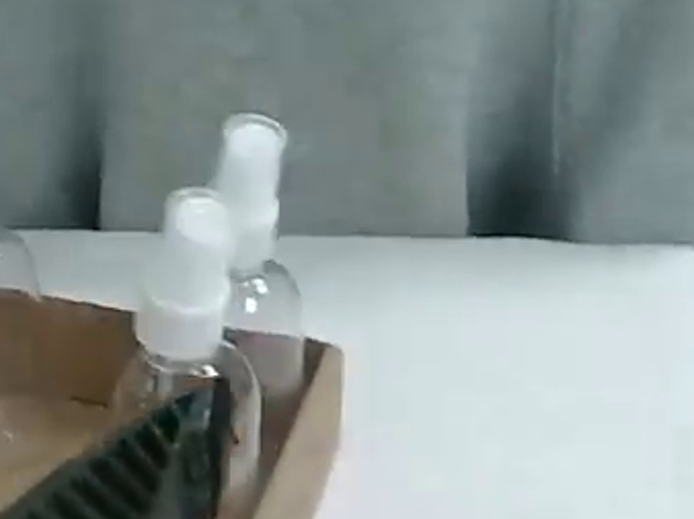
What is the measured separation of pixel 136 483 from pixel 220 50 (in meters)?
0.38

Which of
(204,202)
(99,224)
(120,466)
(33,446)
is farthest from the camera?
(99,224)

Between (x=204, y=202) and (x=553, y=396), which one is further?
(x=553, y=396)

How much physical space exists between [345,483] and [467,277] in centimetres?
16.0

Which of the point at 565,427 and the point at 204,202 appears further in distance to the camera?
the point at 565,427

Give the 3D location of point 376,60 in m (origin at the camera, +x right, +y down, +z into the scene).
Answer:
(0.015, -0.099, 0.463)

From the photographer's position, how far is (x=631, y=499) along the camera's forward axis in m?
0.40

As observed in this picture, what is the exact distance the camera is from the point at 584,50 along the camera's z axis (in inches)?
18.51

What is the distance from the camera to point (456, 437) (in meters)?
0.42

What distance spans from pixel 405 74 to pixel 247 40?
0.08m

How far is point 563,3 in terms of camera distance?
1.484 feet

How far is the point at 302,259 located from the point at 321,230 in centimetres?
2.1

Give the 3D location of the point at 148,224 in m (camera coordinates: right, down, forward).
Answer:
(-0.117, -0.021, 0.541)

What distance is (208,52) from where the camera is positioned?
1.510 feet

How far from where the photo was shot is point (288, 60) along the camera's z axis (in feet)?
1.52

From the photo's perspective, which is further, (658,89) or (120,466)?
(658,89)

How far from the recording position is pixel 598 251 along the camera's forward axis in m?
0.54

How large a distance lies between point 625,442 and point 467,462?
0.08 m

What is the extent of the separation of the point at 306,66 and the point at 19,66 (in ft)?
0.51

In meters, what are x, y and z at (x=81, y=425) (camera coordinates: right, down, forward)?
(-0.116, 0.072, 0.397)

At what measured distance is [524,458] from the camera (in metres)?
0.42

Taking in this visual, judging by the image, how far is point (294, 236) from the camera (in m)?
0.54

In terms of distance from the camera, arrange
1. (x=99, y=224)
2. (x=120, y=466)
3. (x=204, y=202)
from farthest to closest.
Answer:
1. (x=99, y=224)
2. (x=204, y=202)
3. (x=120, y=466)
